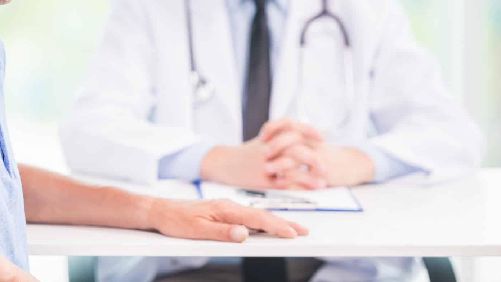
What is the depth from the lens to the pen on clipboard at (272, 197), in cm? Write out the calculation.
Edge pixels: (238, 191), (314, 203)
Physical size across the view ≈ 11.7 cm
Size in pixels = √((314 − 238)² + (203 − 191)²) = 77 px
Focal length ≈ 1620 px
Distance from the camera = focal length × physical size ÷ size in pixels = 1620 × 11.7 ÷ 77 = 246.2 cm
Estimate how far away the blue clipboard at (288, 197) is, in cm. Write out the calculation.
Edge pixels: (198, 195), (358, 201)
Physical size across the view ≈ 23.6 cm
Size in pixels = √((358 − 198)² + (201 − 195)²) = 160 px
Distance from the camera = focal length × physical size ÷ size in pixels = 1620 × 23.6 ÷ 160 = 238.9 cm
